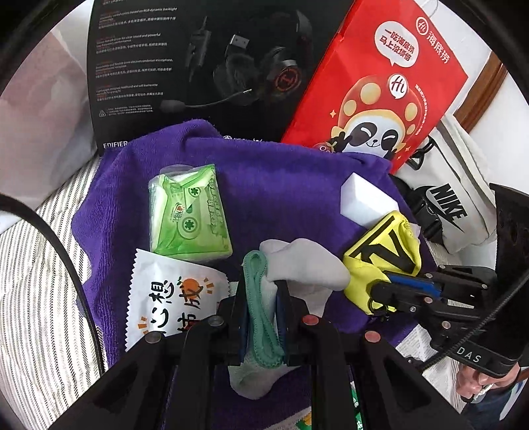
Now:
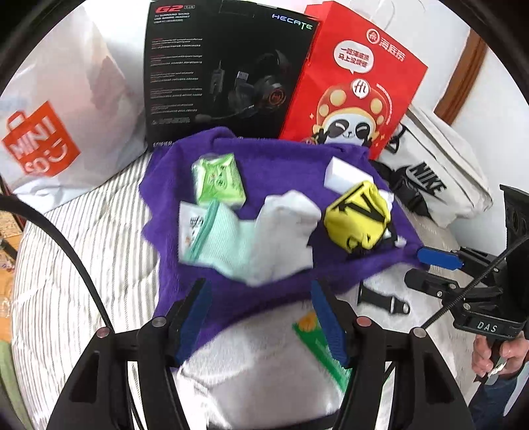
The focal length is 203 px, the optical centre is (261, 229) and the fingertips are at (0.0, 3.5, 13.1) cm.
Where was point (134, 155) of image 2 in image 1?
[77, 163]
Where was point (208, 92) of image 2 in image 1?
[182, 66]
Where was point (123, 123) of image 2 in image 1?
[59, 117]
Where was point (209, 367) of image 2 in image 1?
out of view
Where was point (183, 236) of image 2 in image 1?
[135, 316]
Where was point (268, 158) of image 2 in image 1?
[266, 170]
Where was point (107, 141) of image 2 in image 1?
[34, 143]
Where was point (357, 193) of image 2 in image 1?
[385, 230]
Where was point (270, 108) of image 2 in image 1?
[276, 95]
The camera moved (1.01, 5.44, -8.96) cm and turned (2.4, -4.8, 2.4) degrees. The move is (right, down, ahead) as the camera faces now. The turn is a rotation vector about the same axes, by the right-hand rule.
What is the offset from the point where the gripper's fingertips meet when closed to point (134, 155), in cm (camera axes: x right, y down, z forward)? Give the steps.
In image 1: (77, 163)
Lens distortion: too large to triangulate
Estimated depth ≈ 24.5 cm
Right of the camera ≈ -19.0 cm
Down from the camera ≈ -11.1 cm
From the fingertips = (right, down, depth) - fingertips = (-19.0, -11.1, 24.5) - (0.0, 3.5, 13.1) = (-19.0, -14.6, 11.4) cm
Between the fingers? no
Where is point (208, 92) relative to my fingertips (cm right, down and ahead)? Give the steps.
In image 1: (182, 66)
Lens distortion: too large to triangulate
Estimated depth ≈ 21.6 cm
Right of the camera ≈ -7.0 cm
Down from the camera ≈ -18.0 cm
From the fingertips = (right, down, depth) - fingertips = (-7.0, -18.0, 21.6) - (0.0, 3.5, 13.1) = (-7.0, -21.5, 8.5) cm
Between the fingers? no
